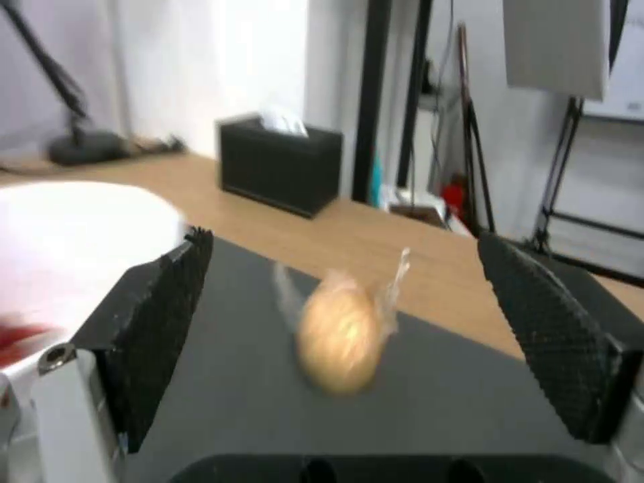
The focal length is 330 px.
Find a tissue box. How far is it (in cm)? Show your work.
Position in the image: (278, 167)
Edge pixels: (219, 154), (339, 178)
Apparent size = sqrt((339 - 219)^2 + (178 - 154)^2) = 122 px
Physical size: about 22.6 cm
Depth = focal length * physical size / apparent size = 330 * 22.6 / 122 = 61.1 cm
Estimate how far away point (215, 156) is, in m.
0.78
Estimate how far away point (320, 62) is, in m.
0.68
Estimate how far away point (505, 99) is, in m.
2.36
